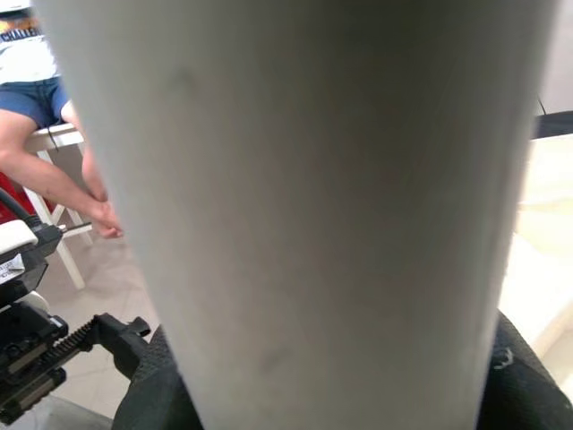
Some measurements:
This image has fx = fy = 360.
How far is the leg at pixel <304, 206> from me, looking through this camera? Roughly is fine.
Roughly 4cm
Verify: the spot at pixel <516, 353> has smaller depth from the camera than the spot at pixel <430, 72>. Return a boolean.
False
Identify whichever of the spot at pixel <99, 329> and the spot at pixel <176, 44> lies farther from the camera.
The spot at pixel <99, 329>
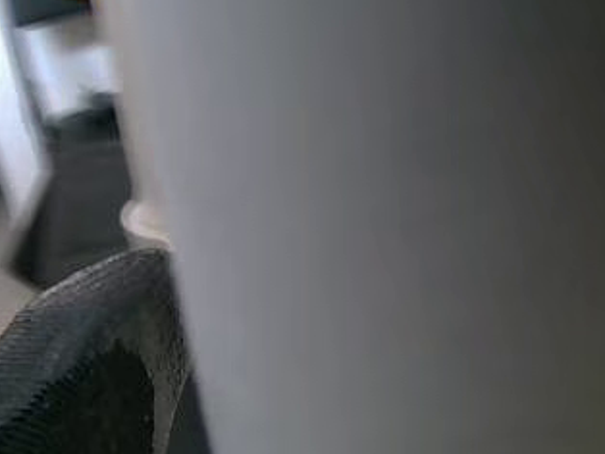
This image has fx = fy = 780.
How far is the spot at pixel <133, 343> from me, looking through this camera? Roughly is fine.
Roughly 8cm
